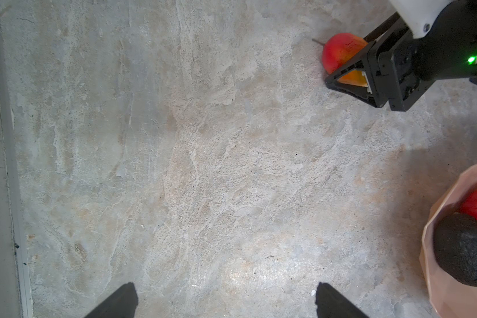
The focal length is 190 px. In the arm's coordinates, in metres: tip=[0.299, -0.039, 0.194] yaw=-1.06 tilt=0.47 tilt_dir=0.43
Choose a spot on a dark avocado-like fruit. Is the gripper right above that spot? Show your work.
Dark avocado-like fruit: pixel (458, 254)
Where the gripper would land: (222, 216)
Error right in the picture ≈ 0.281 m
Error up in the picture ≈ -0.034 m
Picture right, in the arm's axes = (cos(yaw), sin(yaw)) = (cos(-1.06), sin(-1.06)) = (0.489, -0.872)
Picture up, in the arm's axes = (-sin(yaw), cos(yaw)) = (0.872, 0.489)
Move = error right × picture right + error up × picture up = 0.281 × (0.489, -0.872) + (-0.034) × (0.872, 0.489) = (0.108, -0.262) m
Goal = tip + move = (0.299, -0.039) + (0.108, -0.262) = (0.407, -0.301) m
Length of the move = √(0.108² + (-0.262)²) = 0.283 m
Lined up (within 0.02 m)? 0.283 ≥ 0.02, so no
